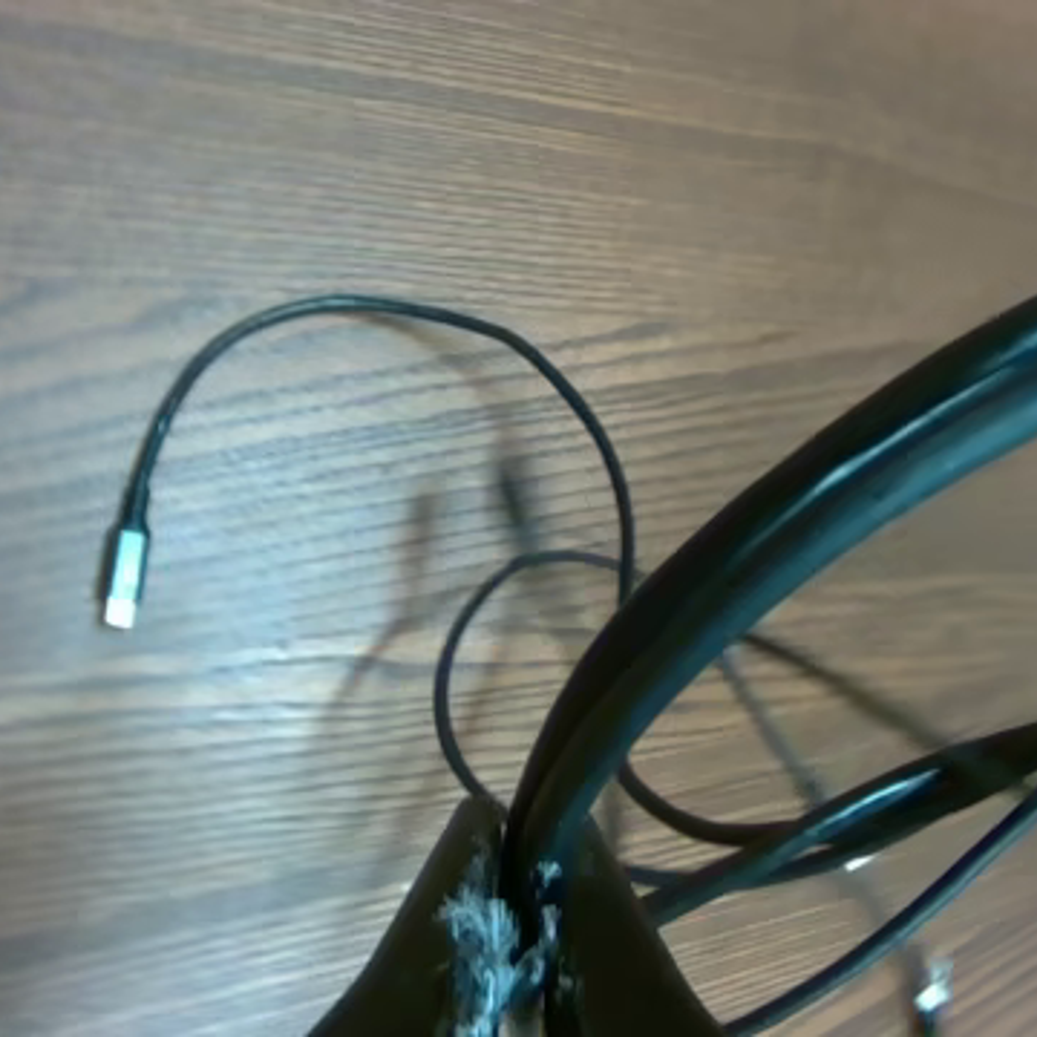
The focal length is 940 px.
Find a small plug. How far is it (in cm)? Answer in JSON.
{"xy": [125, 563], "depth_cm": 28.7}
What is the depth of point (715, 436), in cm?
40.4
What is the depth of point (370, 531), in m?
0.33
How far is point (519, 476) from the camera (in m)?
0.36
